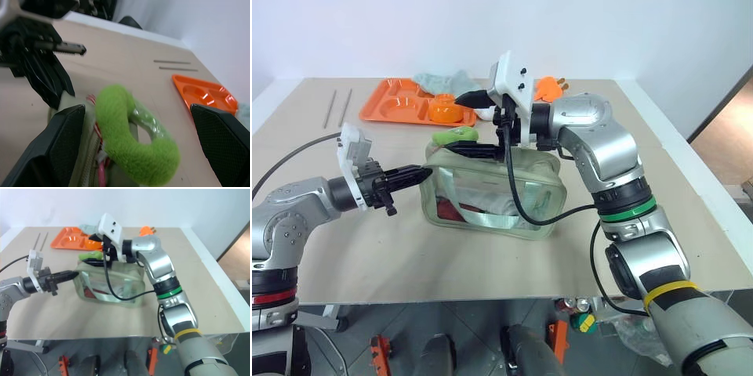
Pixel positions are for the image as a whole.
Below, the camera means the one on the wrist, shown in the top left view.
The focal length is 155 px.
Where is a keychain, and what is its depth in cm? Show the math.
Location: (133, 143)
Edges: (96, 101), (172, 177)
Span in pixels = √((172 − 96)² + (177 − 101)²) = 107 px
Physical span ≈ 6.4 cm
Depth = focal length × physical span / span in pixels = 155 × 6.4 / 107 = 9.3 cm
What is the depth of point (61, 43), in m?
0.166
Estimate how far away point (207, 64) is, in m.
0.694
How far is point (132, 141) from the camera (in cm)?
8.8
